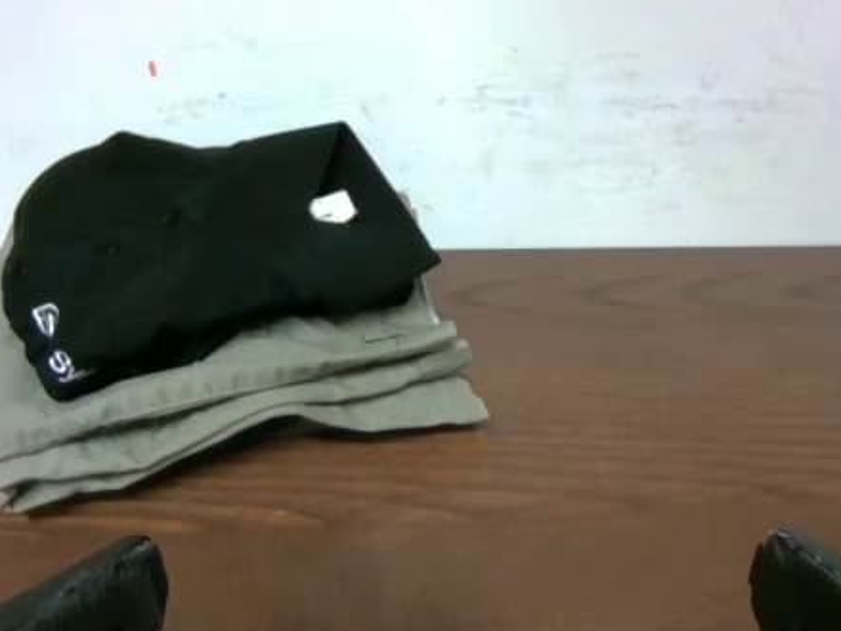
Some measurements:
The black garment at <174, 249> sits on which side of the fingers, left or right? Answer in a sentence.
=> To line up with the black garment at <174, 249>, the gripper must shift left.
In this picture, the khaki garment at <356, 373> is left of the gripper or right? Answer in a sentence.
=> In this image, the khaki garment at <356, 373> sits on the gripper's left.
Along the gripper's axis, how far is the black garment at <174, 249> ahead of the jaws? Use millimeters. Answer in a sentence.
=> The along-axis distance from the fingertips to the black garment at <174, 249> works out to 250 mm.
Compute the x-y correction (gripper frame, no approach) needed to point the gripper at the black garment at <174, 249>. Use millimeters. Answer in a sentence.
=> The in-plane displacement from the gripper axis to the black garment at <174, 249> amounts to 154 mm left and 28 mm down.
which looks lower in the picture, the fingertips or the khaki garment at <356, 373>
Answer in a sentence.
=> The fingertips are lower in the picture.
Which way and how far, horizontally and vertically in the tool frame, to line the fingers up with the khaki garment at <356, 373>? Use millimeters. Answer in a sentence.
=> To center the khaki garment at <356, 373> on the tool axis, the gripper moves 60 mm left and 99 mm down.
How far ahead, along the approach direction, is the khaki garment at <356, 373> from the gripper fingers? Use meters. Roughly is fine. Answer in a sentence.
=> Projected onto the approach axis, the distance from the fingertips to the khaki garment at <356, 373> comes to 0.24 m.
